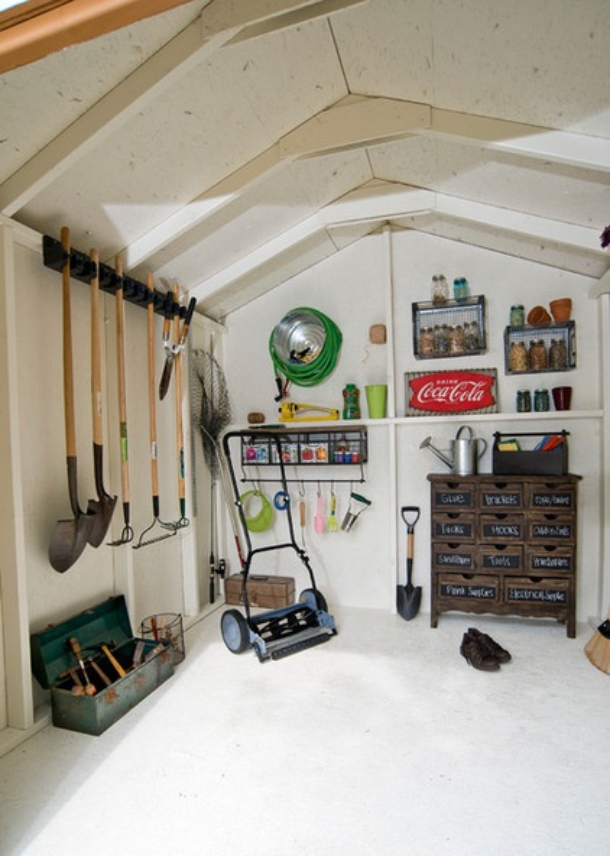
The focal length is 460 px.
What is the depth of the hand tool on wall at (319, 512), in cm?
335.1
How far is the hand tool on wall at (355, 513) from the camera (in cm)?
327.3
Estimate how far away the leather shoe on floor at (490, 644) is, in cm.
245.0
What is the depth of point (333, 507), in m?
3.303
